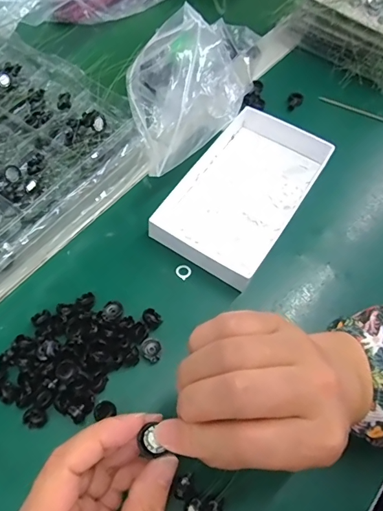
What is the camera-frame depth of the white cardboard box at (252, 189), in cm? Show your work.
Opposite edges: (284, 122), (191, 262)
Physical size across the view ≈ 15.8 cm
Size in the image = √((284 - 191)² + (262 - 122)²) = 168 px
Focal length ≈ 410 px
Distance from the camera = focal length · physical size / size in the image = 410 · 15.8 / 168 = 38.6 cm
